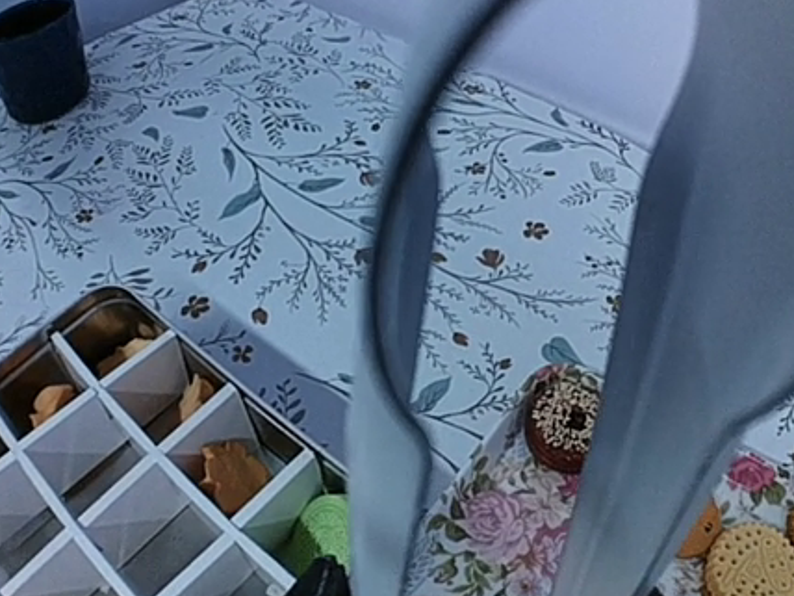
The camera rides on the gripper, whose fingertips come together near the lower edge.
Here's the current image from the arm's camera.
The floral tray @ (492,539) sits 255 mm from the camera.
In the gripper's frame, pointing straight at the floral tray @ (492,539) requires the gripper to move down.
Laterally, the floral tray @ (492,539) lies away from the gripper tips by 13 mm to the right.
